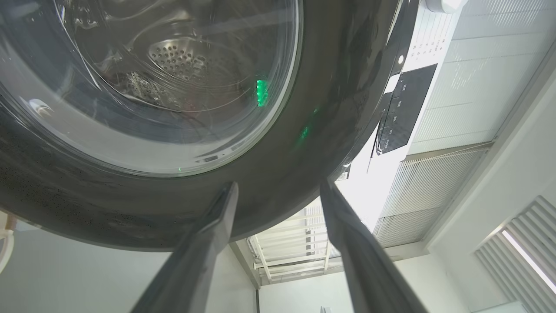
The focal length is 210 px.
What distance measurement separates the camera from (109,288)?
604 millimetres

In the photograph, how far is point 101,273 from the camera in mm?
591

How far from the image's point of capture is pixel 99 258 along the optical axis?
0.59 m

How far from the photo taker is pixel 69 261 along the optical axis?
19.66 inches

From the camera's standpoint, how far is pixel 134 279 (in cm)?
72.0

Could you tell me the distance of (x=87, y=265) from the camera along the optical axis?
1.802 feet

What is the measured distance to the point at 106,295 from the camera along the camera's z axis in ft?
1.93

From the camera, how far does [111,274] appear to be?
624 mm

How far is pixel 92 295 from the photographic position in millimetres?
543
